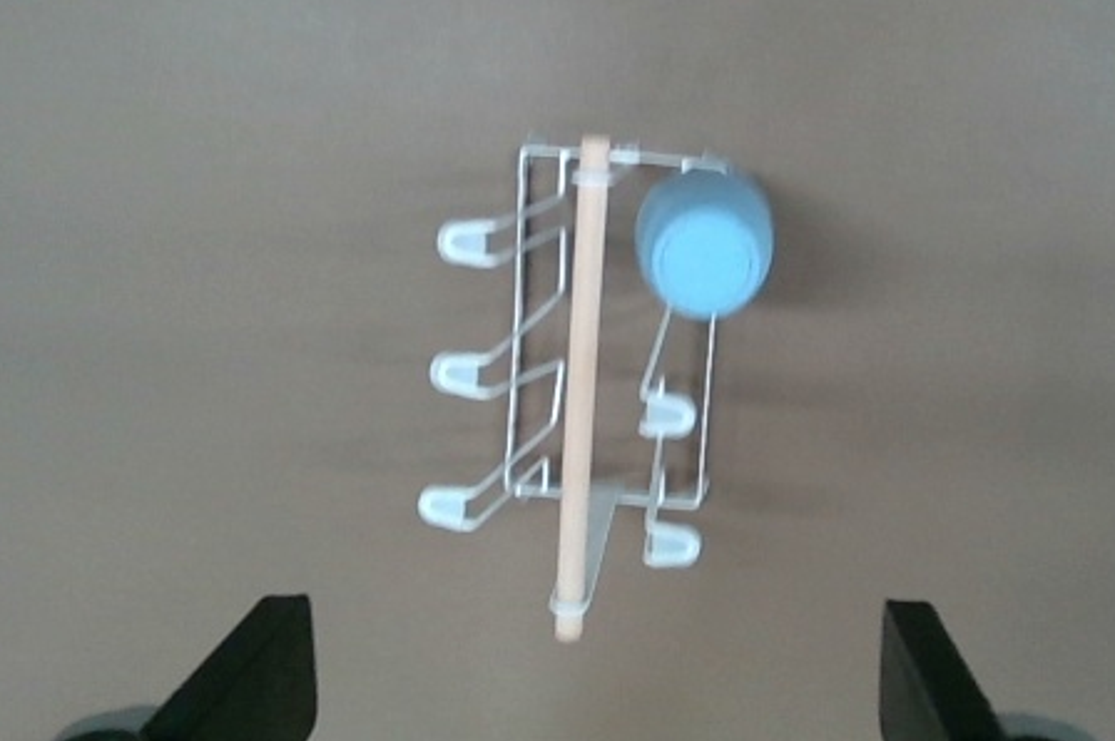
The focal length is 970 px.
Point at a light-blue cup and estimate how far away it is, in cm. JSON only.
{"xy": [703, 234], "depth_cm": 45.8}
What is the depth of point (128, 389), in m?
0.665
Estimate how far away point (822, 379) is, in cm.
63.4
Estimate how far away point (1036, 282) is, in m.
0.614
